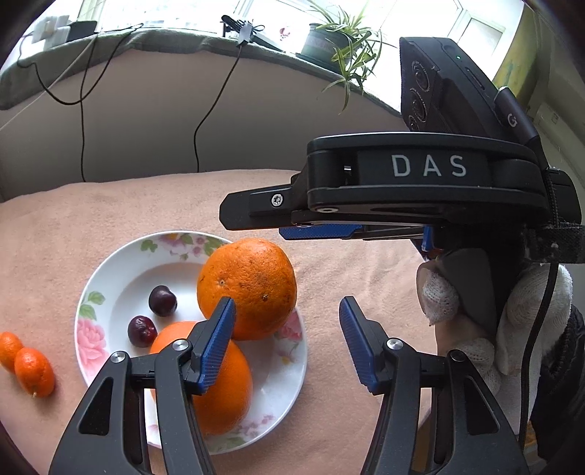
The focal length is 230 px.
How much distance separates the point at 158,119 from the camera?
295 millimetres

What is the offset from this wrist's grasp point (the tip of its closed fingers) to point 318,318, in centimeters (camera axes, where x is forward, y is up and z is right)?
(8.6, -4.2, 3.1)

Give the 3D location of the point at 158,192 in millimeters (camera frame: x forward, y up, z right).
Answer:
(240, 62, -159)

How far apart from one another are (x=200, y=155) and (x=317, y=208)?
421mm

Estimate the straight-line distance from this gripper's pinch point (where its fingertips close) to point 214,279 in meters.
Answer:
0.05

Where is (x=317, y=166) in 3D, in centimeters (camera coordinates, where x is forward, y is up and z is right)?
(5.5, 2.0, 0.7)

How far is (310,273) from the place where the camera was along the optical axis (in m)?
0.25

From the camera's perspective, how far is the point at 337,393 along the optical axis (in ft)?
0.55

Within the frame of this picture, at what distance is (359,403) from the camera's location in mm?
165

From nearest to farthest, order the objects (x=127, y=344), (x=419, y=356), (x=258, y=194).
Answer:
(x=419, y=356) → (x=258, y=194) → (x=127, y=344)

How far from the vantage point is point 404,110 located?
0.12 meters

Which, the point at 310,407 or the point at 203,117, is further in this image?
the point at 203,117

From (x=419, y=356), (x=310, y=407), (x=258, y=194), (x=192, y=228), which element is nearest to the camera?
(x=419, y=356)

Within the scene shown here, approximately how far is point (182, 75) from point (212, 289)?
1.140ft

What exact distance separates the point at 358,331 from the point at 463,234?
62mm

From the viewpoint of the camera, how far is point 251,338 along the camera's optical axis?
0.14 meters

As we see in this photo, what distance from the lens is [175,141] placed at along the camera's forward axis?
344 mm

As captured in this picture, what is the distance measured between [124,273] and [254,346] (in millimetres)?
121

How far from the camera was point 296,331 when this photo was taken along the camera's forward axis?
169 mm

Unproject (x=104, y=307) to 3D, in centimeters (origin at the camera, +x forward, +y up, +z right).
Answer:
(12.2, -4.9, -13.9)

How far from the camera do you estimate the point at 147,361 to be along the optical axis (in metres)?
0.06

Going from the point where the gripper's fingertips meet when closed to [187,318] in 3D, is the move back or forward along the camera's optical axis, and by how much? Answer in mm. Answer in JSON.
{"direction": "forward", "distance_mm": 34}

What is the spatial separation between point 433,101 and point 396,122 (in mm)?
668

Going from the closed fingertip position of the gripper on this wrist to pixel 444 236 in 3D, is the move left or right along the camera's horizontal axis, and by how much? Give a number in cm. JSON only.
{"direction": "right", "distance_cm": 6.9}

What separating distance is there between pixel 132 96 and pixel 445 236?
42.3 cm

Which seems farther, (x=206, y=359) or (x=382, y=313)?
(x=382, y=313)

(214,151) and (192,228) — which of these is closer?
(192,228)
